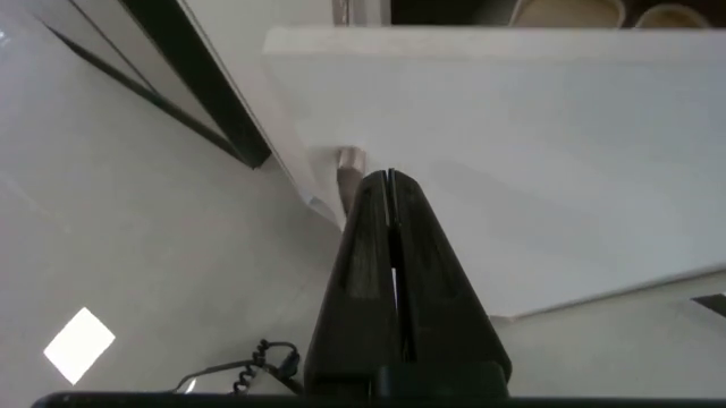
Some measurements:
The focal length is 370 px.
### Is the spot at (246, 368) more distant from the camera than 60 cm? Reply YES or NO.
YES

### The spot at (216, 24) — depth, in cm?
47.0 cm

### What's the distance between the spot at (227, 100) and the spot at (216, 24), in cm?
38.0 cm

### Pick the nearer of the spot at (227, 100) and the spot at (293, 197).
the spot at (227, 100)

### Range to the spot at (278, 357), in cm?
88.5 cm

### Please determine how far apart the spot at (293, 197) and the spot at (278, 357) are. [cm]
39.9 cm

